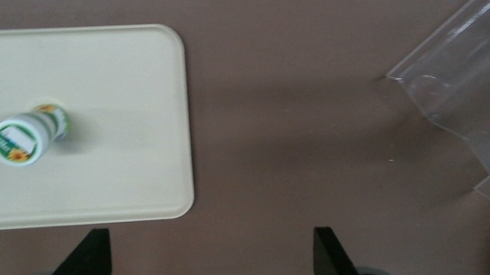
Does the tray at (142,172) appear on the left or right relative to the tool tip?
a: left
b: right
a
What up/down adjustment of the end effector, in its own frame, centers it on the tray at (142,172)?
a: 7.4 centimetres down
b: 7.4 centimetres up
a
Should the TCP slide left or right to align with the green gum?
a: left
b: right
a
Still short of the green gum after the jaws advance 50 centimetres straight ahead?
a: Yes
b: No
b
